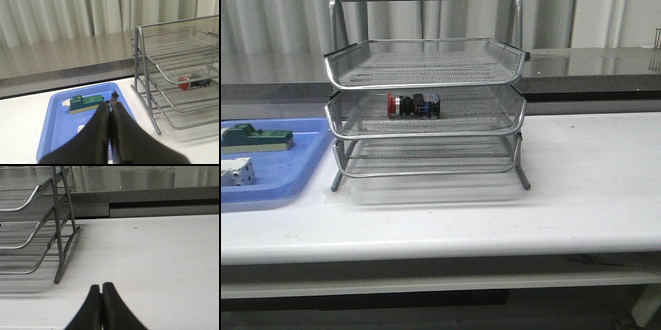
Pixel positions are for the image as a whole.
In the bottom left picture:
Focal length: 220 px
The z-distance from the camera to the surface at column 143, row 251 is 21 inches.
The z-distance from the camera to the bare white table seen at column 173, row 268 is 19 inches.
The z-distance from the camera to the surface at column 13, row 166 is 53 inches.
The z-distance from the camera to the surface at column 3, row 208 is 15 inches.
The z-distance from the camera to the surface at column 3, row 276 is 19 inches.
